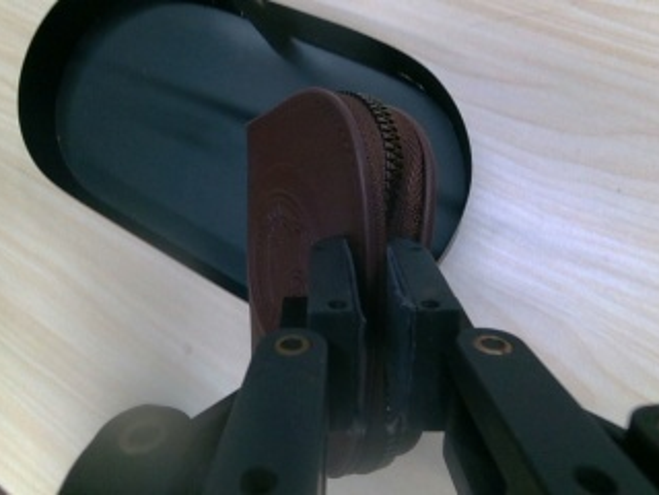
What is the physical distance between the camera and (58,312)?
0.298m

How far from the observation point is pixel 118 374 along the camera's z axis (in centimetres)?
28.3

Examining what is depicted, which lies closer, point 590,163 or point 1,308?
point 590,163

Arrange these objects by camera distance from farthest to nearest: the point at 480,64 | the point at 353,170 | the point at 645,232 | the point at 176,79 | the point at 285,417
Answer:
the point at 176,79
the point at 480,64
the point at 645,232
the point at 353,170
the point at 285,417

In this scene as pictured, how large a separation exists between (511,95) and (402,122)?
0.146 meters

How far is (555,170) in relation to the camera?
231 mm

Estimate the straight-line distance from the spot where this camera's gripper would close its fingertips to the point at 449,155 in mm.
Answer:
152

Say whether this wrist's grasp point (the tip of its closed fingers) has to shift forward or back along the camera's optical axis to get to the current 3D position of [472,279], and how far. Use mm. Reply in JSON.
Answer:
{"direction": "forward", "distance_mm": 124}

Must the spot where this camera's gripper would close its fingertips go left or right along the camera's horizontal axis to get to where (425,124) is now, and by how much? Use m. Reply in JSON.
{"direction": "right", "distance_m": 0.045}

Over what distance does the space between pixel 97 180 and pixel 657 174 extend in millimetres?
328

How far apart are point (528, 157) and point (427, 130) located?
0.054 m

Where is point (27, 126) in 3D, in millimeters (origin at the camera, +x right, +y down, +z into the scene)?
(-195, -78, 286)

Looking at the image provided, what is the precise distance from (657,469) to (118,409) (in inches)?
11.67

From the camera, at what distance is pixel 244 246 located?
10.57 inches

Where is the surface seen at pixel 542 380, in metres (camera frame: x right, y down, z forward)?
(0.029, 0.018, 0.061)

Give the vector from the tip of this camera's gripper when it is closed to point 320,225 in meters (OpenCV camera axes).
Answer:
(-0.010, -0.012, 0.004)

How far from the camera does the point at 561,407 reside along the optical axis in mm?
56

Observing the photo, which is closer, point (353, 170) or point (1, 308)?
point (353, 170)

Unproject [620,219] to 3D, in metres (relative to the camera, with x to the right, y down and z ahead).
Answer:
(0.144, -0.014, 0.222)

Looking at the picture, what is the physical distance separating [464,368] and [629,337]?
7.77 inches

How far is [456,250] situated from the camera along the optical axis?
0.787 ft

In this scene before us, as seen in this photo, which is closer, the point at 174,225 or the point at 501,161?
the point at 501,161

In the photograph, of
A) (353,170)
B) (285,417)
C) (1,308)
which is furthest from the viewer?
(1,308)

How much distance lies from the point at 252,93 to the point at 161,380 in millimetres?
185

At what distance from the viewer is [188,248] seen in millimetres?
277

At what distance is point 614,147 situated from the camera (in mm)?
225

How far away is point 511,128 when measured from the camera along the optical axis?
238 mm
